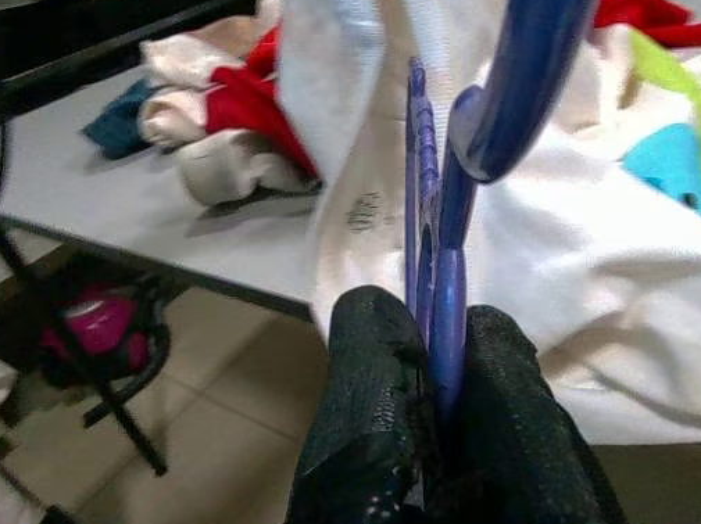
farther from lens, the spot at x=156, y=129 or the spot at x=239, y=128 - The spot at x=156, y=129
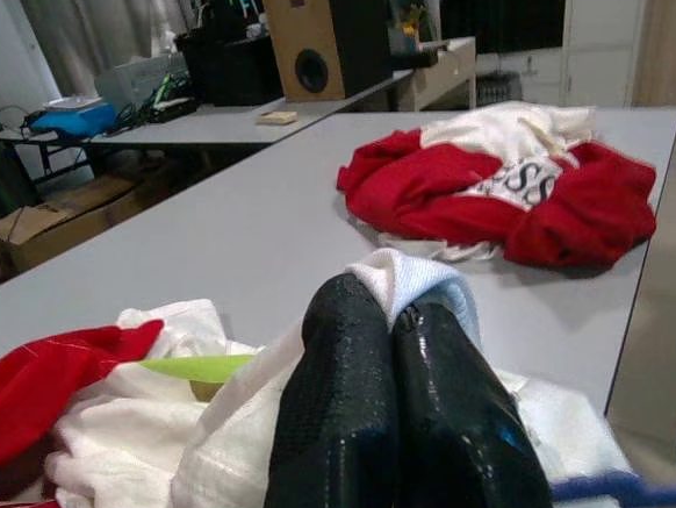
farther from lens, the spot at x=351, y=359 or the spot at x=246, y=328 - The spot at x=246, y=328
